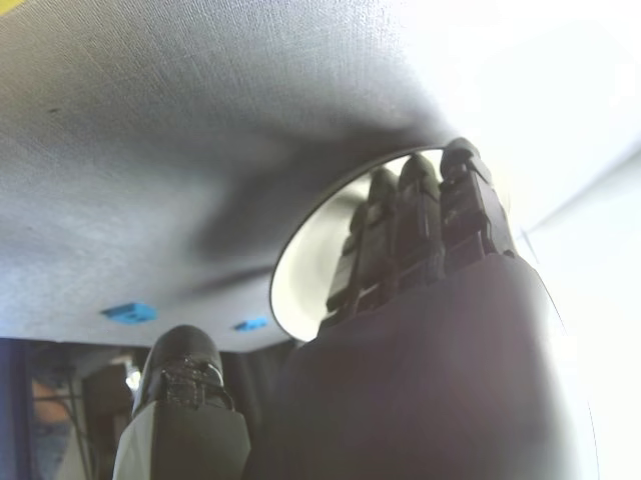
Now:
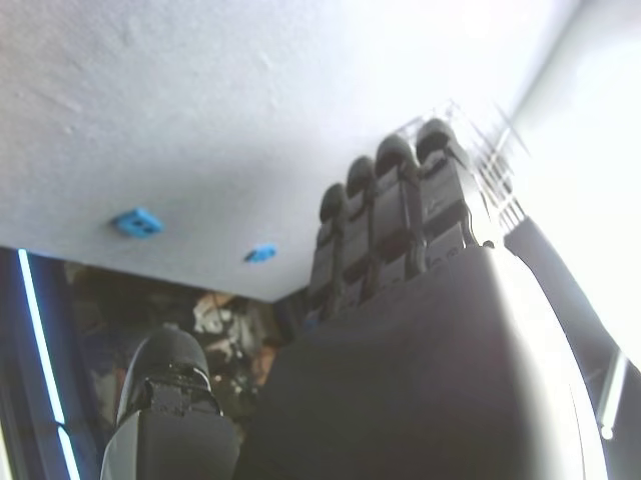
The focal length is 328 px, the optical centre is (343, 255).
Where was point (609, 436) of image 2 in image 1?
out of view
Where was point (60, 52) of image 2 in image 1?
[94, 198]
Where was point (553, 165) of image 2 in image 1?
[565, 294]
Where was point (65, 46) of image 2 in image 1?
[102, 194]
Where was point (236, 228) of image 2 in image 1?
[236, 310]
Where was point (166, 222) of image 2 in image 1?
[163, 310]
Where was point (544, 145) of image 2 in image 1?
[560, 274]
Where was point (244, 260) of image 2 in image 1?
[233, 329]
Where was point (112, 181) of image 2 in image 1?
[116, 285]
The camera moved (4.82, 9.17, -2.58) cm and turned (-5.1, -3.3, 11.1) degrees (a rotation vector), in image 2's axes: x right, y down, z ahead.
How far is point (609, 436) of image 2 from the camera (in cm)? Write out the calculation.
Match in image 1: out of view, so can't triangulate
Estimated depth ≈ 56.7 cm
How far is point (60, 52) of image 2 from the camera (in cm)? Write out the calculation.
Match in image 1: (94, 198)
Lens distortion: too large to triangulate
Estimated depth ≈ 17.1 cm
